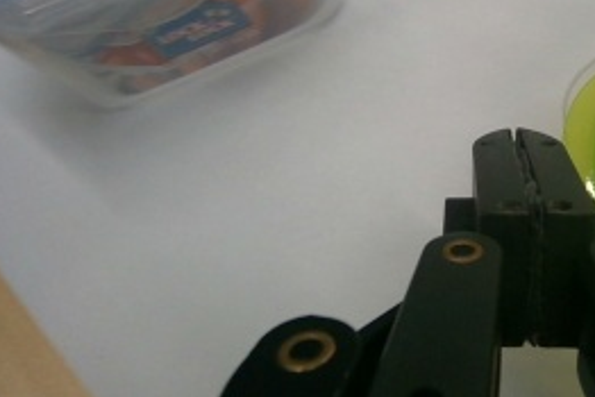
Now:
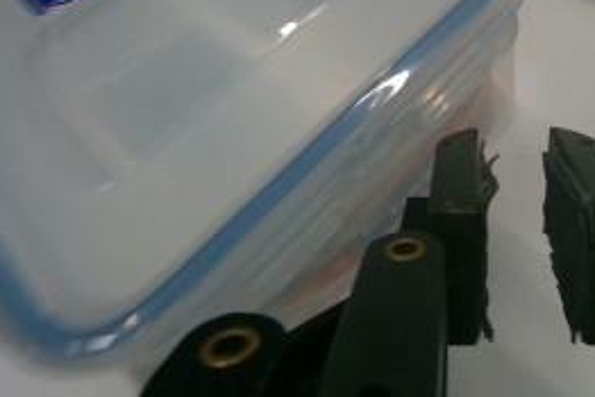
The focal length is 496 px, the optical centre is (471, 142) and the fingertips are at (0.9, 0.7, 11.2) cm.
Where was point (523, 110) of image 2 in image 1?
[348, 9]
